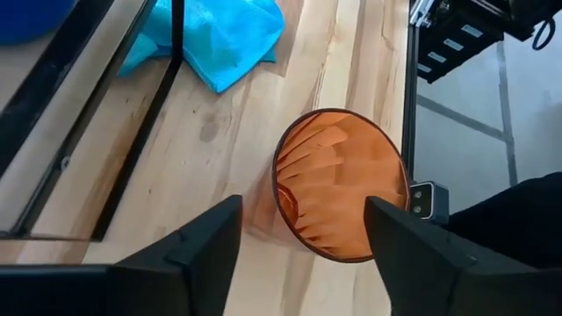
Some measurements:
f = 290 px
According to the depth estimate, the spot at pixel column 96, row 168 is 10.3 inches from the camera.
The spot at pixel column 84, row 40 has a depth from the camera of 4.5 inches.
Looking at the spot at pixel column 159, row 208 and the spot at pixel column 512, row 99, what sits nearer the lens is the spot at pixel column 159, row 208.
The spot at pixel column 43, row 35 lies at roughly 5.4 inches from the camera.
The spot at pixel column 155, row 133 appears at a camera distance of 11.4 inches.
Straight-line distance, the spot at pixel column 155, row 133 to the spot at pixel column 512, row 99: 100.2 inches.
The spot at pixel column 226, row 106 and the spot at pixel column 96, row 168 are 5.7 inches apart.
